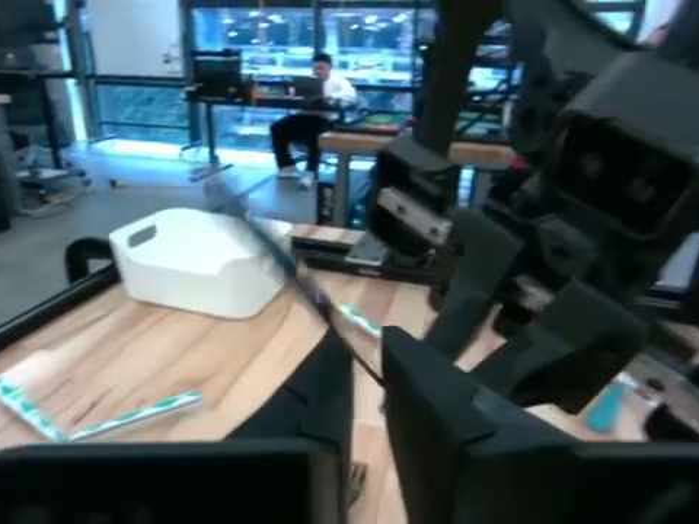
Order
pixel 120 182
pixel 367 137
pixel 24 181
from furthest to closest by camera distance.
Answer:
pixel 120 182
pixel 24 181
pixel 367 137

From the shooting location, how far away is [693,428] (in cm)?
17.5

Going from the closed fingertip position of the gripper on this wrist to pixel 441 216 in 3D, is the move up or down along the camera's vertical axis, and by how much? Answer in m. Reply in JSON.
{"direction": "up", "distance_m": 0.041}

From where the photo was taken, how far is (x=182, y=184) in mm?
4134

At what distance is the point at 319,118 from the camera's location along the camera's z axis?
4166 mm

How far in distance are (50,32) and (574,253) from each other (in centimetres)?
454.9

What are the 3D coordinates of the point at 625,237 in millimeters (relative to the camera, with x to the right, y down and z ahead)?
(98, -9, 173)

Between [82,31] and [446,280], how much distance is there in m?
5.710

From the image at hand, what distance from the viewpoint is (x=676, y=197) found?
0.499ft

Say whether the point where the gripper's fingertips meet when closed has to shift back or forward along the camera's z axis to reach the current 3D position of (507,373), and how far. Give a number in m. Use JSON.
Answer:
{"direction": "forward", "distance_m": 0.045}

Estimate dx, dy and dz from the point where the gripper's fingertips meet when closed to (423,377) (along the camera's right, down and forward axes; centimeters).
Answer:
(0.8, -0.1, -3.1)

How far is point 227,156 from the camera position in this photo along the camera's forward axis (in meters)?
4.766

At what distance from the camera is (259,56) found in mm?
4571

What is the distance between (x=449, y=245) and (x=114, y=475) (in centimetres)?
17.6

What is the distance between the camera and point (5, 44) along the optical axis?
3.291m

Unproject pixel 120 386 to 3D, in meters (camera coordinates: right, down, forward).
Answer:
(-0.211, 0.114, 0.419)

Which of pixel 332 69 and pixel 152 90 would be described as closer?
pixel 332 69

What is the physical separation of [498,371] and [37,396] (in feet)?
1.362

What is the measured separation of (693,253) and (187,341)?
615 mm

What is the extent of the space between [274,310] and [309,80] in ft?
13.182

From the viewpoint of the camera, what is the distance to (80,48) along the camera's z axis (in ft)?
15.315

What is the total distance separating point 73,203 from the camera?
361.9 cm

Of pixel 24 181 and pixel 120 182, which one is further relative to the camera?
pixel 120 182

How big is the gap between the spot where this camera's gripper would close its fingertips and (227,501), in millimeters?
76

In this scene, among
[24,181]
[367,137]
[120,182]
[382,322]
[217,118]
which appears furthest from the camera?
[217,118]

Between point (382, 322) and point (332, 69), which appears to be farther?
point (332, 69)

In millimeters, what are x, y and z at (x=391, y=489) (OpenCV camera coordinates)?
(29, 162, 335)
